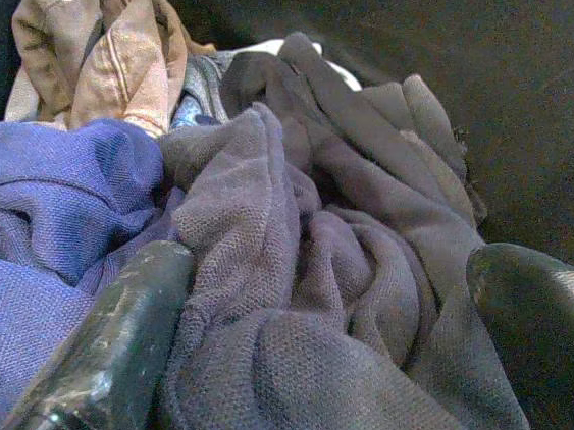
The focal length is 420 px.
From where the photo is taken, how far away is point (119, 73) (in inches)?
8.68

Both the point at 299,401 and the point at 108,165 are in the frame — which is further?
the point at 108,165

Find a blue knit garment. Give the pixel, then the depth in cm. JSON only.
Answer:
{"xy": [46, 203], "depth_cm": 11.1}

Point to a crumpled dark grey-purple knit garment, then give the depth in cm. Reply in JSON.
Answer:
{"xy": [311, 286], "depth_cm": 10.4}

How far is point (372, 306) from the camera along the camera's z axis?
110mm

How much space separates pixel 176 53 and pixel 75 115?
0.222 feet

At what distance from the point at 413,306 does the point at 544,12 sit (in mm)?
145

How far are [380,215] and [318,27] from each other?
0.17m

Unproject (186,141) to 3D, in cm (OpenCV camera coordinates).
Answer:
(-3.6, -2.7, 15.1)

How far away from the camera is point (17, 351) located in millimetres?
89

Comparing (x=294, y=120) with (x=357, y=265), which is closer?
(x=357, y=265)

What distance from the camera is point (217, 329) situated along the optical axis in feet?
0.28

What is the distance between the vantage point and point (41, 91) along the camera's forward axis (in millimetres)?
227

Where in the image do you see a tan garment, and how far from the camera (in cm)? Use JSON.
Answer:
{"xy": [92, 55], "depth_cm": 22.0}

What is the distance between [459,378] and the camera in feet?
0.31

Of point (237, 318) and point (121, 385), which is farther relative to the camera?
point (237, 318)

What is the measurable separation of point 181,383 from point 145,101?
182mm

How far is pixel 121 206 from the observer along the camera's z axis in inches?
5.19

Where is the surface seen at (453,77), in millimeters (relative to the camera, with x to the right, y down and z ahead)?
(95, -79, 237)

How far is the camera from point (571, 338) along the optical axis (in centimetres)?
6.5
